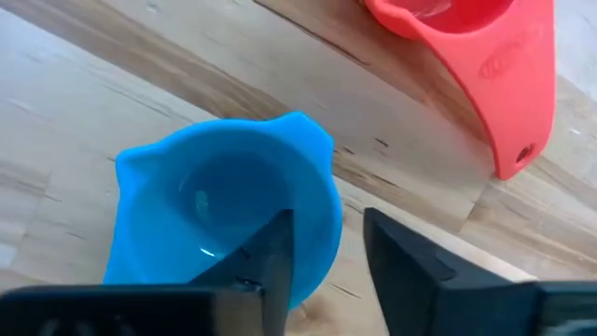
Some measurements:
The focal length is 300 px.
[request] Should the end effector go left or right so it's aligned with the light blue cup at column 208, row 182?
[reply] left
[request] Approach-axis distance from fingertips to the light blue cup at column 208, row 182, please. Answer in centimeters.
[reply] around 0.8 cm
